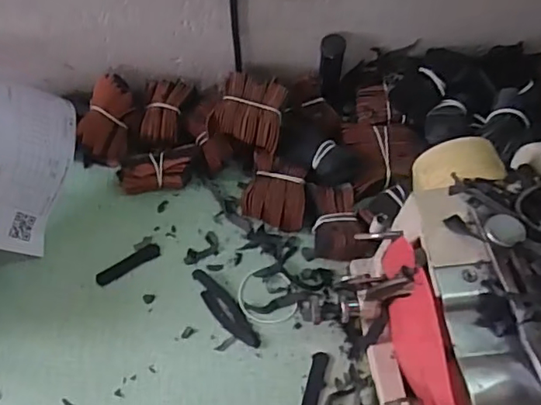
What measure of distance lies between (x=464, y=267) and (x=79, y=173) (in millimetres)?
378

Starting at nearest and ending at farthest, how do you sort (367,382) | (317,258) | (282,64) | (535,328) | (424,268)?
(535,328)
(424,268)
(367,382)
(317,258)
(282,64)

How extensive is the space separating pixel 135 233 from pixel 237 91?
0.17 metres

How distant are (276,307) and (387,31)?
0.29 metres

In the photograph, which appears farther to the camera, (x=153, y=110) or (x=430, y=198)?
(x=153, y=110)

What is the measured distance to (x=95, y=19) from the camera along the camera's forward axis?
1.609ft

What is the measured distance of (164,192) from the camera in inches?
21.75

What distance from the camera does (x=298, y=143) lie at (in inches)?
21.15

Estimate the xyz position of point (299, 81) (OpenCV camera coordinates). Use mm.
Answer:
(28, -126, 582)

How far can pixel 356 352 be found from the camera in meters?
0.49

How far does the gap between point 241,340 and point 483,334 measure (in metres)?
0.21

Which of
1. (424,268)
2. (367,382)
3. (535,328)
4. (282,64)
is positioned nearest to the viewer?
(535,328)

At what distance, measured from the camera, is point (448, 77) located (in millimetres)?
566

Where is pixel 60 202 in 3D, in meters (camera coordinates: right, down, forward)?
(-0.212, -0.001, 0.535)

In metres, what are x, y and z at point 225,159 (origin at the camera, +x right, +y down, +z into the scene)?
(-0.045, -0.043, 0.544)

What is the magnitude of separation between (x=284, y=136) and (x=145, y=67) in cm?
16.0

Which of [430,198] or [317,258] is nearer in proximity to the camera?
[430,198]

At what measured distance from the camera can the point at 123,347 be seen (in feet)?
1.57

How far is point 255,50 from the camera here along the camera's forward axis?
554 millimetres

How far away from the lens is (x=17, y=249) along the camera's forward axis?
0.49m

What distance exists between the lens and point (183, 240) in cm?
52.9

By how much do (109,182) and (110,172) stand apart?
1.2 centimetres

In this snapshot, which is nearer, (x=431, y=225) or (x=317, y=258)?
(x=431, y=225)
